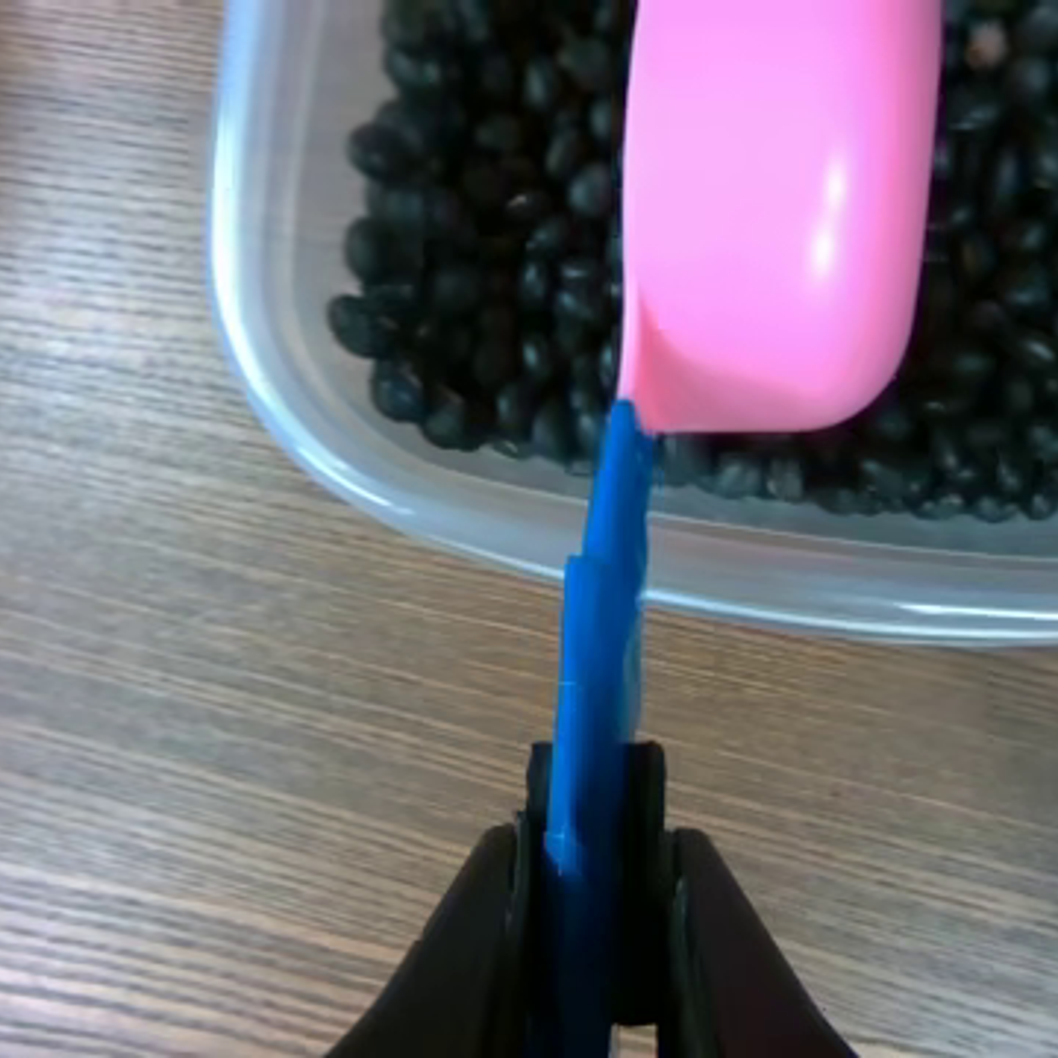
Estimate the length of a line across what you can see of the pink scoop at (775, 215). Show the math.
Actual span ≈ 3.9 cm
Opposite edges: (623, 213), (923, 217)
Apparent span = √((923 - 623)² + (217 - 213)²) = 300 px
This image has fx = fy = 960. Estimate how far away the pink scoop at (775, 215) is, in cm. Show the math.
Depth = focal length × actual span / apparent span = 960 × 3.9 / 300 = 12.5 cm
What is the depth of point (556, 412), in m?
0.16
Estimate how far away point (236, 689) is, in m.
0.21
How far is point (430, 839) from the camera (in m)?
0.21
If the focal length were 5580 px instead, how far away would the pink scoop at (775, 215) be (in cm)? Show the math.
Depth = focal length × actual span / apparent span = 5580 × 3.9 / 300 = 72.5 cm
